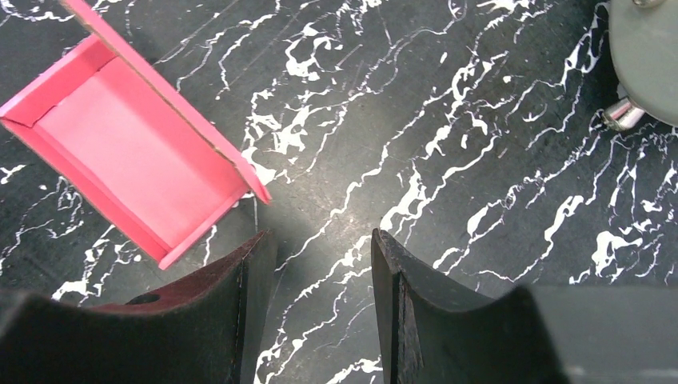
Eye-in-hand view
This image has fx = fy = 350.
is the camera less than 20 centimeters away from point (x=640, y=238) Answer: No.
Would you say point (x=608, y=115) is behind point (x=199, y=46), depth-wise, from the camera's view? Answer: Yes.
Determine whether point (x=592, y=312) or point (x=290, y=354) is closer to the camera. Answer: Point (x=592, y=312).
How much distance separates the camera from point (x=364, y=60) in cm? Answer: 26.3 centimeters.
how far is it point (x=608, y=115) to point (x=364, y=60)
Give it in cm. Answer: 21.9 centimeters.
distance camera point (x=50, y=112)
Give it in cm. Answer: 21.6 centimeters.
